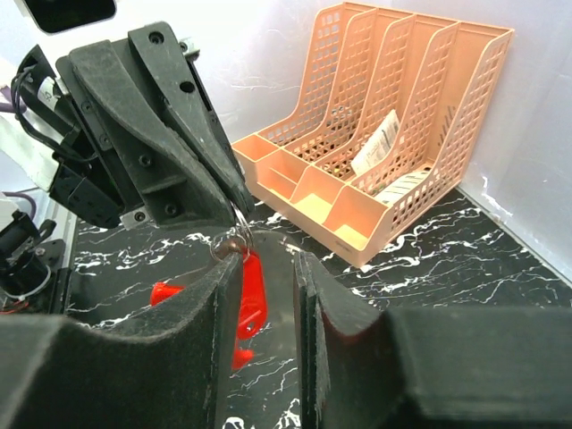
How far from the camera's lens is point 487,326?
3.3 cm

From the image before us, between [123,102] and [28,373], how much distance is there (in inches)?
6.39

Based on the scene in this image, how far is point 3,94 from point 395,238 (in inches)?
20.80

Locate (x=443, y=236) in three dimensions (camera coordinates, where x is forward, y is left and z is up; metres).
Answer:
(0.583, -0.261, -0.031)

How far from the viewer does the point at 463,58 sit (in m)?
0.57

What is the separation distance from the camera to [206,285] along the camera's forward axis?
0.334ft

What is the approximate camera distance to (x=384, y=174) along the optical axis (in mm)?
638

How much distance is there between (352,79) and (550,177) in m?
0.38

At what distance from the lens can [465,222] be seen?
604 millimetres

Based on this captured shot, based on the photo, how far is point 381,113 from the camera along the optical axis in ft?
2.22

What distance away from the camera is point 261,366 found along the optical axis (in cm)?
43.9

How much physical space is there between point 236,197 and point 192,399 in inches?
3.45

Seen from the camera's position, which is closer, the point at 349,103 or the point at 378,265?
the point at 378,265

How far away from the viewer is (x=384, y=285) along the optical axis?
1.701 feet

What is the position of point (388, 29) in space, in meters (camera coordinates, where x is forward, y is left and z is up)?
(0.570, -0.166, 0.309)

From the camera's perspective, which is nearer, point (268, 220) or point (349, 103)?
point (268, 220)

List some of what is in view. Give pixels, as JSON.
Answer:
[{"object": "red elongated keyring", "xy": [252, 293]}, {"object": "orange desk organizer", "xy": [393, 134]}]

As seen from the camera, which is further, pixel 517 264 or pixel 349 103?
pixel 349 103
